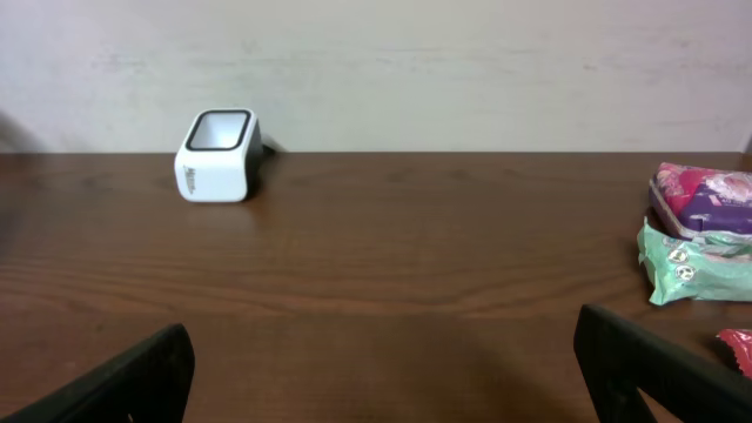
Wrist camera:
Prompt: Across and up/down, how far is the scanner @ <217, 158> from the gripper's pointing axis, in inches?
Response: Left 7.4 inches and down 2.4 inches

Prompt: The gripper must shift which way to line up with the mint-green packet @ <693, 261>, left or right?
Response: Right

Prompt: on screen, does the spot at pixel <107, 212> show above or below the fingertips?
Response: Above

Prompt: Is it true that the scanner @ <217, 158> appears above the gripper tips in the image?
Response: Yes

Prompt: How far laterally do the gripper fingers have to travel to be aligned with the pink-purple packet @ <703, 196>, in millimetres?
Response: Right 320 millimetres

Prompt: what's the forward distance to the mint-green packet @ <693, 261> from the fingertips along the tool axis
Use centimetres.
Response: 19.9 centimetres

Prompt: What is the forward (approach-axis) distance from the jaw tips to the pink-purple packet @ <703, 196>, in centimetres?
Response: 27.0 centimetres

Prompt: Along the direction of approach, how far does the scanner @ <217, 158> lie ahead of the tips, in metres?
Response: 0.367 metres

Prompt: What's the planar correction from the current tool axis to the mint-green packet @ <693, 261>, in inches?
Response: Right 10.5 inches and down 3.9 inches

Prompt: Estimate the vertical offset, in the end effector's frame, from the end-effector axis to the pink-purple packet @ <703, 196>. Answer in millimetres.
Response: Down 70 millimetres

